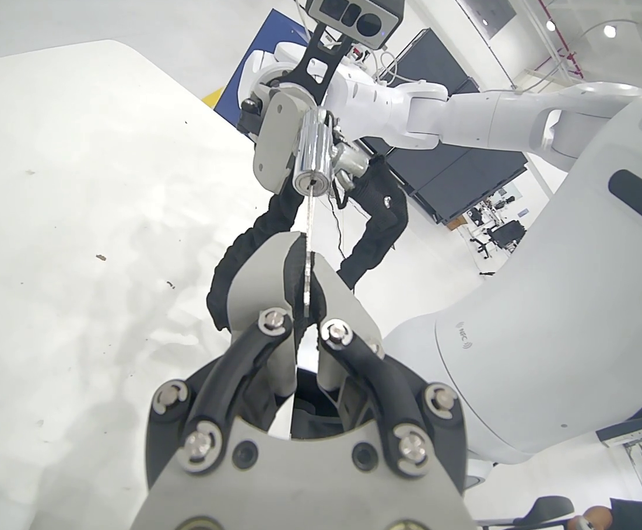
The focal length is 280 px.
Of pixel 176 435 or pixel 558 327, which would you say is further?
pixel 558 327

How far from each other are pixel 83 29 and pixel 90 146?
190.2 cm

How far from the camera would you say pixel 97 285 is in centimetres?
28.1

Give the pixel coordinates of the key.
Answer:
[309, 218]

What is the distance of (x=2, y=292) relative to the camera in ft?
0.72

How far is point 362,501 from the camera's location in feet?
0.17

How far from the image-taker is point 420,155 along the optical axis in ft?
13.15

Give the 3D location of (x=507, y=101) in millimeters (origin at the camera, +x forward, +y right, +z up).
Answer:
(440, 300, 262)

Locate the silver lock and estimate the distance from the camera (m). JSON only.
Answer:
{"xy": [314, 144], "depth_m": 0.136}

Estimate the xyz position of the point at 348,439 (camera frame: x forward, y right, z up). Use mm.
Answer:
(63, 6, -39)

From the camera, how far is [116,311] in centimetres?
28.1

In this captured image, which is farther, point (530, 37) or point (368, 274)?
point (530, 37)

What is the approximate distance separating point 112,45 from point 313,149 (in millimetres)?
721

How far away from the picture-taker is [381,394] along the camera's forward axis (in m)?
0.07

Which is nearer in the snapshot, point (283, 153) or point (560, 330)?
point (283, 153)

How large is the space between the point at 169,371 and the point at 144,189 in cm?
26.9

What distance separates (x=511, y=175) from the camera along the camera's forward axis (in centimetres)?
395.2

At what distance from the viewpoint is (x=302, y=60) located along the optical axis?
0.25 m

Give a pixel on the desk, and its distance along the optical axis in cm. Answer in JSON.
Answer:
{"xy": [37, 149], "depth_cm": 30.8}

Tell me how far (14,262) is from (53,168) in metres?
0.14
